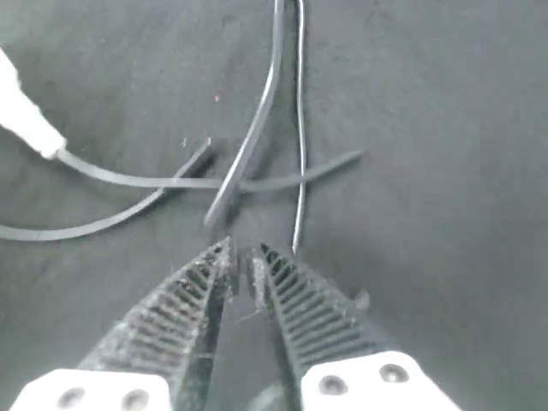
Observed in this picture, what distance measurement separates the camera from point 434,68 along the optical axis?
0.176 metres

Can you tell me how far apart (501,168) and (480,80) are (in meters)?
0.041

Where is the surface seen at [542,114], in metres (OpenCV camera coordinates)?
(0.126, -0.039, 0.179)

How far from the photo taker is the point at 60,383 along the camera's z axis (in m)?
0.074

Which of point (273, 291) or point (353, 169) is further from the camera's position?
point (353, 169)

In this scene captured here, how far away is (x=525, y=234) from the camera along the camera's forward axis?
17.7 centimetres

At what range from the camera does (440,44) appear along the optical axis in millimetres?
176

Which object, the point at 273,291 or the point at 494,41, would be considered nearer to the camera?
the point at 273,291

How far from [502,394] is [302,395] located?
5.89 inches

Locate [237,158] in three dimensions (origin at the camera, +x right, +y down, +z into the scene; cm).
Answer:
(-1.4, -1.8, 16.9)

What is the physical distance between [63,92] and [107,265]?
7.6 cm

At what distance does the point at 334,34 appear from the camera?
173 millimetres

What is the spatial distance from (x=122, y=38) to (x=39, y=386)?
0.464 feet

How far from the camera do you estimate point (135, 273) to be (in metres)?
0.165

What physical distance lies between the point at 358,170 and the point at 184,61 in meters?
0.090

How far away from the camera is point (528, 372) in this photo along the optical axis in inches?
6.92

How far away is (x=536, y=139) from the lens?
0.178 meters

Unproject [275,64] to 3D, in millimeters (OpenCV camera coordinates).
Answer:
(3, -59, 171)

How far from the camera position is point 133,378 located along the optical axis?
75 millimetres

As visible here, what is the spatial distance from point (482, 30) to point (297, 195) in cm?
11.4
